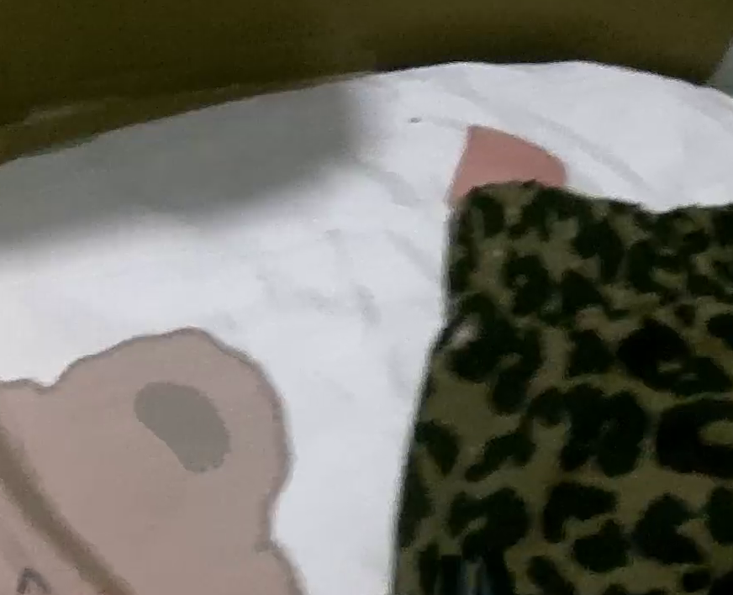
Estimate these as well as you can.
[request] Of the spot at [163, 99] and the spot at [169, 552], which is a longer way from the camera?
[reply] The spot at [163, 99]
[request] How far does the camera sit from the spot at [208, 308]?
[reply] Approx. 8.7 in
[request] What's the distance from my viewpoint to the spot at [236, 176]?
[reply] Approx. 10.7 in
[request] how far behind the spot at [36, 475], depth-wise, is the spot at [621, 48]?
[reply] Approx. 6.3 in
